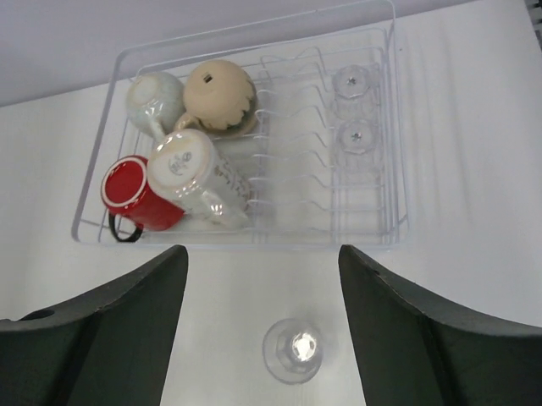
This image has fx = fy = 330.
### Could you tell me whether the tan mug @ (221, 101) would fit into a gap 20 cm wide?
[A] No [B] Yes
B

